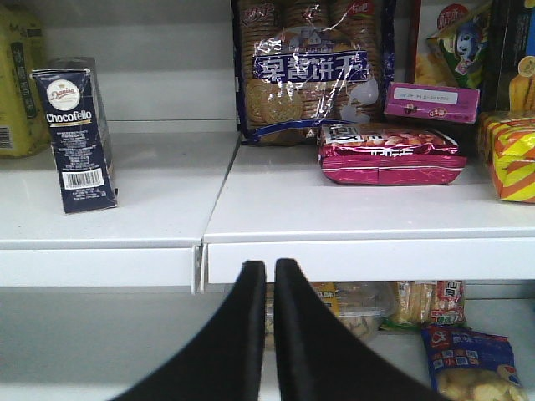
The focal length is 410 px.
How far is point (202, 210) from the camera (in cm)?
36.3
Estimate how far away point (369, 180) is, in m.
0.376
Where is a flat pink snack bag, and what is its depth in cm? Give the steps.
Position in the image: (389, 154)
Opposite edges: (318, 154), (458, 154)
Apparent span = 458 − 318 = 140 px
Physical span ≈ 11.9 cm
Distance from the camera = focal length × physical span ÷ apparent span = 410 × 11.9 ÷ 140 = 34.9 cm
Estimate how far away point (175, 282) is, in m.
0.309
